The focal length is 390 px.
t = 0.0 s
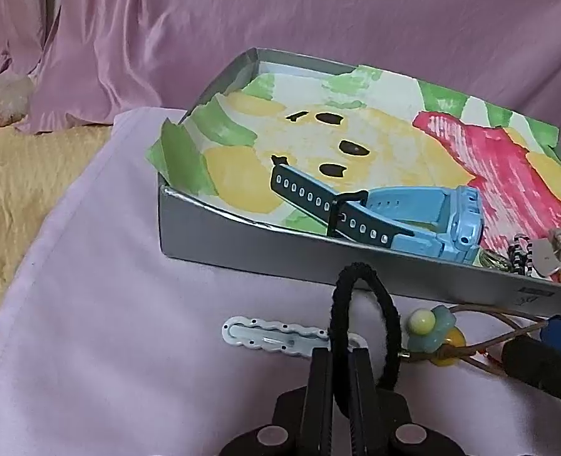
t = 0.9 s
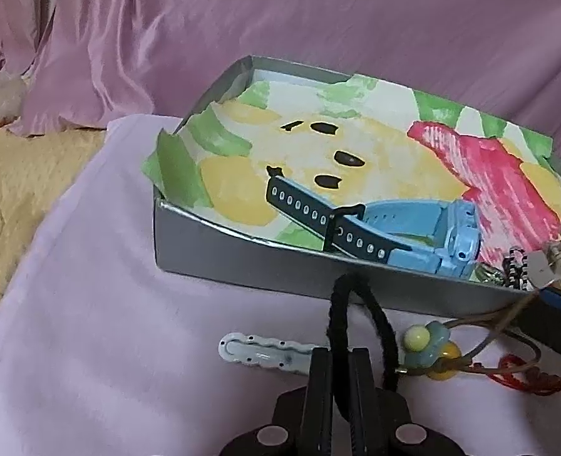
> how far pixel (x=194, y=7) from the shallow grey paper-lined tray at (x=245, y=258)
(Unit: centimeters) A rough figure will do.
82
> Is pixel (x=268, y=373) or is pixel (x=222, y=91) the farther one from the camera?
pixel (x=222, y=91)
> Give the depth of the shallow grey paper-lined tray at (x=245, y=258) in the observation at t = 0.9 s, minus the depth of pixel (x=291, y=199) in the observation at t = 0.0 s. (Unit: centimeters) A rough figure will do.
-5
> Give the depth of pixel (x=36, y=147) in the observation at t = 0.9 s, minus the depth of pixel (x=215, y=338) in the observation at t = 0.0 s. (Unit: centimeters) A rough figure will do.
51
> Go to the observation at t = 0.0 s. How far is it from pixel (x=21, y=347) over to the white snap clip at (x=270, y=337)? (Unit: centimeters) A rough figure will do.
10
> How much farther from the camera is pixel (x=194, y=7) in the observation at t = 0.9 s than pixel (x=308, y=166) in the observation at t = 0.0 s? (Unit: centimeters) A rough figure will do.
52
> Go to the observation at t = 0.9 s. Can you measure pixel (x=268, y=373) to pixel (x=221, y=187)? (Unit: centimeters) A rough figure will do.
11
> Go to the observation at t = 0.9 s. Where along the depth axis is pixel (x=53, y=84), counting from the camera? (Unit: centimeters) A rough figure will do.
74
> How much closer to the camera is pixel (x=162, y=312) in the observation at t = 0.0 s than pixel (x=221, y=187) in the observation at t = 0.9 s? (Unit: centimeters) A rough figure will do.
6
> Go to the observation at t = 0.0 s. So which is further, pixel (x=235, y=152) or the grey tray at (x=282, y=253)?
pixel (x=235, y=152)
